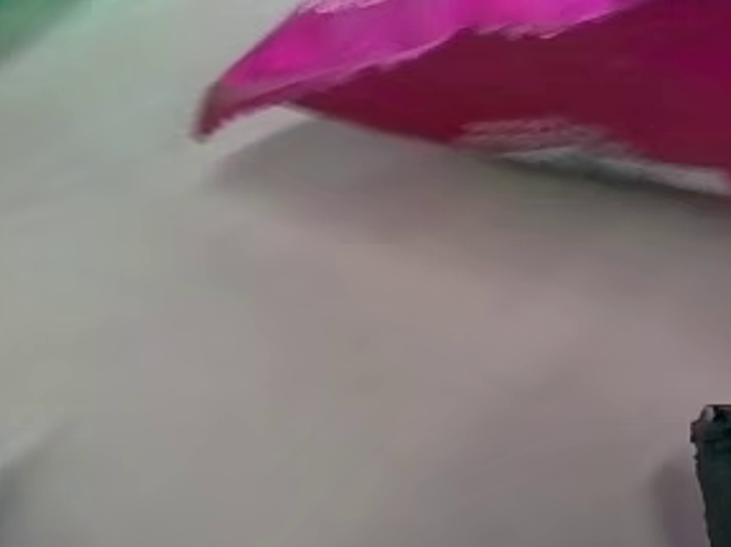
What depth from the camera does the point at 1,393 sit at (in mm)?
116

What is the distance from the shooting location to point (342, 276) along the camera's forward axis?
133 mm

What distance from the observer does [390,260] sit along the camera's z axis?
136 millimetres

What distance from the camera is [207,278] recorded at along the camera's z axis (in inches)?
5.23

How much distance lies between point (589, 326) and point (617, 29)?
0.113 feet

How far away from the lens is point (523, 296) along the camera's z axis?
13.0cm

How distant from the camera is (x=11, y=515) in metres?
0.103

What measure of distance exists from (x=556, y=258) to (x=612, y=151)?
0.050 feet

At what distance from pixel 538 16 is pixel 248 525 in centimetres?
6.4

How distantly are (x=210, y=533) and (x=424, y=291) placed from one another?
4.4 centimetres

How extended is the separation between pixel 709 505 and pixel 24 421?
7.4 centimetres

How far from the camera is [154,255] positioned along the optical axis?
0.136 meters

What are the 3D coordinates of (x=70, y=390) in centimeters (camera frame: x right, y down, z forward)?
(-3.5, 1.4, 11.7)

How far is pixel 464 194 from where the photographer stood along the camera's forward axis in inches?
5.84

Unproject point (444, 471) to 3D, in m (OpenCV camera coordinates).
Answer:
(0.008, 0.022, 0.109)

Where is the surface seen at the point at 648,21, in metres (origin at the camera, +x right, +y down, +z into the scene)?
(0.029, -0.026, 0.111)

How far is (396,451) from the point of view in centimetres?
11.1
